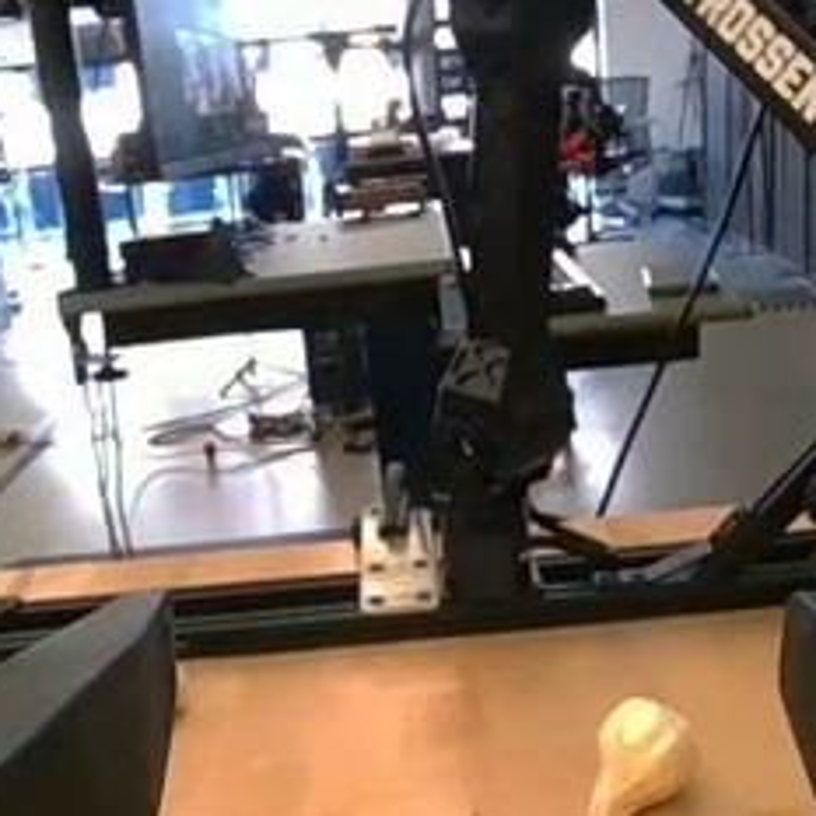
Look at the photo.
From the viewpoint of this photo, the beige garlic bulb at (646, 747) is 0.515 meters away.
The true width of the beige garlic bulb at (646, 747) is 0.041 meters.
